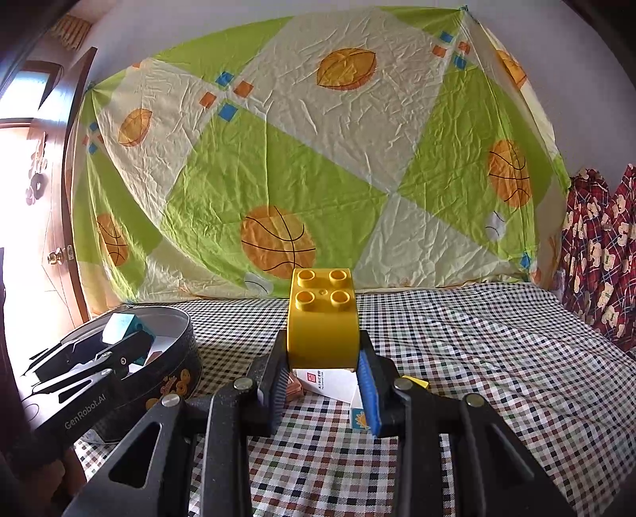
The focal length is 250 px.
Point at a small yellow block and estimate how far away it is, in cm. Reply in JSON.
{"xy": [323, 331], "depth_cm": 10.4}
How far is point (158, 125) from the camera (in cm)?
42.9
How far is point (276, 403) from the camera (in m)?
0.08
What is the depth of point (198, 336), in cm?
39.2
